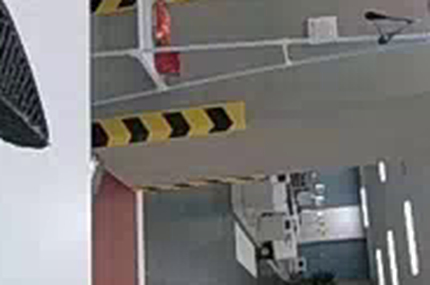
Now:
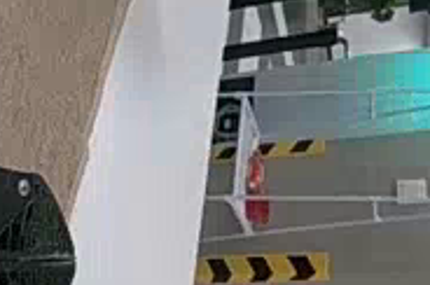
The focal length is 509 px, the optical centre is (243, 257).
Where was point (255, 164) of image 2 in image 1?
[160, 12]
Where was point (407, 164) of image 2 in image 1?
[318, 0]
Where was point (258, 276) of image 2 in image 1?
[176, 132]
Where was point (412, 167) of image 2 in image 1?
[323, 2]
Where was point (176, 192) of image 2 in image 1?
[57, 65]
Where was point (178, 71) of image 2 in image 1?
out of view
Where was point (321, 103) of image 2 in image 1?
out of view
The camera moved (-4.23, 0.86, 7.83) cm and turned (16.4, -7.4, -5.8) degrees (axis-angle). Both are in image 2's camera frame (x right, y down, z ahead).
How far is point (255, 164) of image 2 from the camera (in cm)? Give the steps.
Same point in image 1: (160, 12)
Lens distortion: small
Without the rotation = (160, 12) rotated by (-16.4, 7.4, 5.8) degrees = (247, 172)
Parallax in x = 247 - 255 = -8 px, too small to triangulate
Depth by eye ≈ 220.7 cm
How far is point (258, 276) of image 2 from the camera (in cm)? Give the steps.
Same point in image 1: (176, 132)
Lens distortion: small
Without the rotation = (176, 132) rotated by (-16.4, 7.4, 5.8) degrees = (249, 278)
Parallax in x = 249 - 258 = -9 px, too small to triangulate
Depth by eye ≈ 226.4 cm
